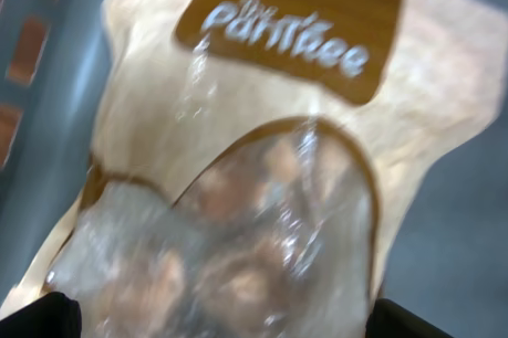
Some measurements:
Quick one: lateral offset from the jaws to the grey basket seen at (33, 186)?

83 mm to the left.

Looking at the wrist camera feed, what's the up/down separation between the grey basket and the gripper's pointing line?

3 mm up.

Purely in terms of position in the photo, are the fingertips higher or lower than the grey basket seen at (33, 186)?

Lower.

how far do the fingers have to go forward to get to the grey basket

73 mm.

